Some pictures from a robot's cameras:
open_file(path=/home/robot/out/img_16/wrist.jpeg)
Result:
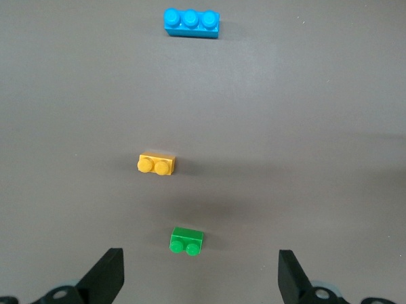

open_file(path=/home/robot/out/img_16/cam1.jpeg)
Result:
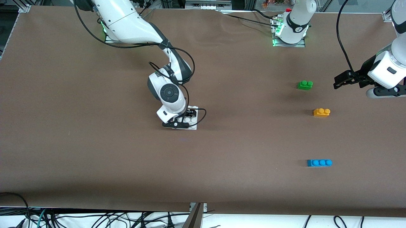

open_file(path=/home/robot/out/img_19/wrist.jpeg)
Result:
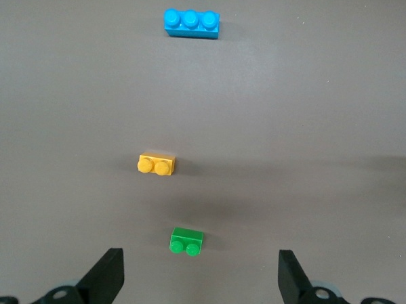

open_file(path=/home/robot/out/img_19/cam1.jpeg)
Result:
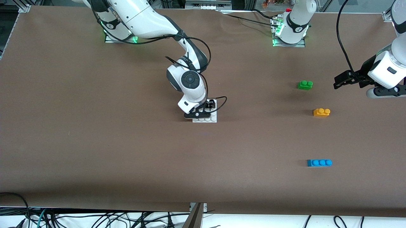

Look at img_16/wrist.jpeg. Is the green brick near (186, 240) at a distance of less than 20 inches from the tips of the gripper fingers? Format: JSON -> {"estimate": true}
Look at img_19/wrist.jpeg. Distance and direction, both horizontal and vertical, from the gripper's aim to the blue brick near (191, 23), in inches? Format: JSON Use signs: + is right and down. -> {"right_in": -1.4, "down_in": -10.2}
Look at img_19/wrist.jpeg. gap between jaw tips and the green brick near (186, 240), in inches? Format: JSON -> {"estimate_in": 15.0}
